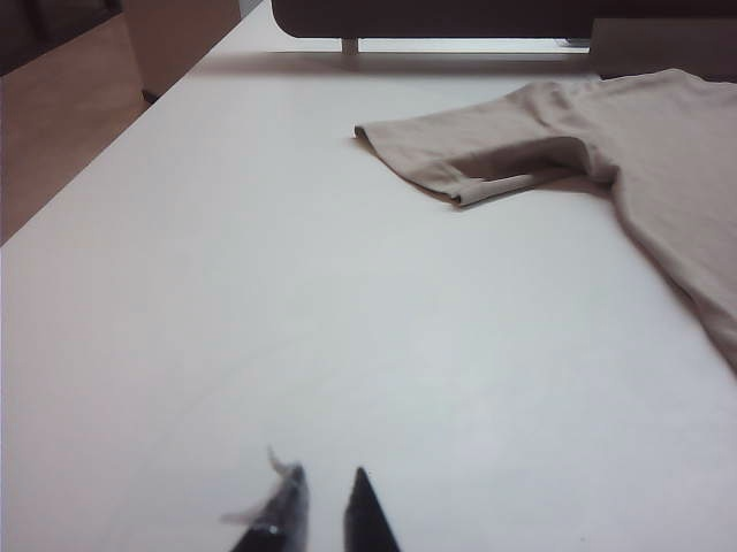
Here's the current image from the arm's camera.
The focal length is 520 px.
What's the extra depth of pixel (464,93) beyond pixel (42,416)?
0.344 m.

What's the extra depth of pixel (108,37) beyond pixel (23,368)?
3.534 m.

What's the extra depth of pixel (717,346) beyond pixel (75,473)?
0.049 m.

How far off is pixel (464,93) from pixel (42,416)?
0.512 m.

Guess how far pixel (308,422) is from the lens.
0.245 m.

